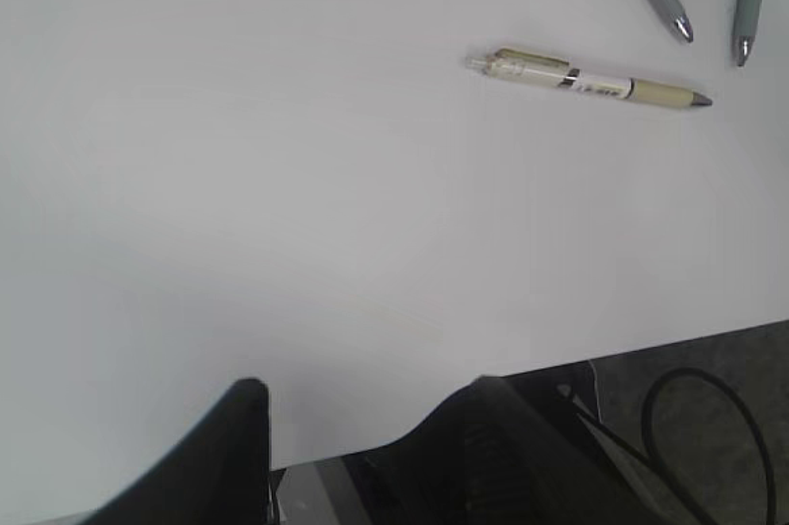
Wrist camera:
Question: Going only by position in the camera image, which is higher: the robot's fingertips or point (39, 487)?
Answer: In the camera image, the robot's fingertips appear higher than point (39, 487).

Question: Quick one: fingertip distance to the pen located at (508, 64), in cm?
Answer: Around 28.0cm to the pen located at (508, 64).

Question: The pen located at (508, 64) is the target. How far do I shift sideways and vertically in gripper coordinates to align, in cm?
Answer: It's 7.6cm to the right and 3.8cm up in the gripper's frame.

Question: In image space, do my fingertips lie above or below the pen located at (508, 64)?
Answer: The fingertips appear below the pen located at (508, 64) in the photo.

